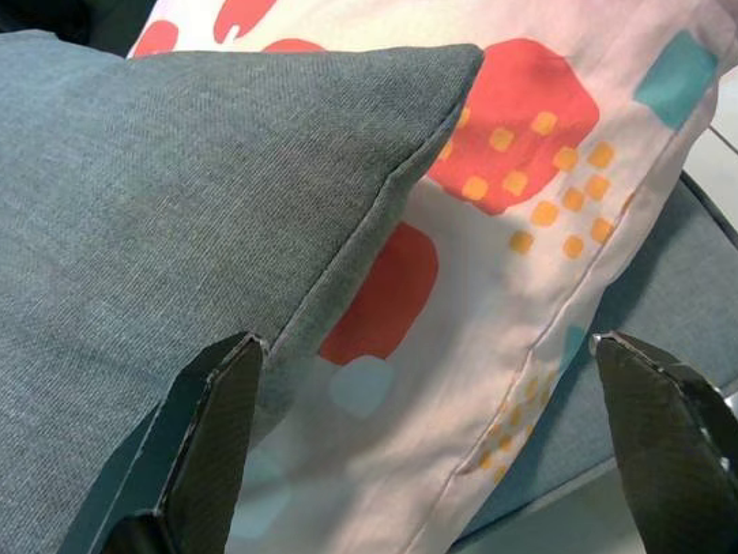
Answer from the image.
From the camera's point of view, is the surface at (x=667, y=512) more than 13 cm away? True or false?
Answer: False.
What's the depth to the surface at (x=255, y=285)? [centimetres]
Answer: 13.7 cm, roughly.
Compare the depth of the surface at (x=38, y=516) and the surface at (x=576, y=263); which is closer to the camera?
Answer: I'd say the surface at (x=38, y=516).
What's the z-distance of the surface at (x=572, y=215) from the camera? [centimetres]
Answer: Its depth is about 21.8 cm.
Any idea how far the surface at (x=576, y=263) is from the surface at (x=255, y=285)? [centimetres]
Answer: They're about 13.6 cm apart.
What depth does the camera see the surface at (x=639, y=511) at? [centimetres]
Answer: Roughly 9.1 cm from the viewpoint.
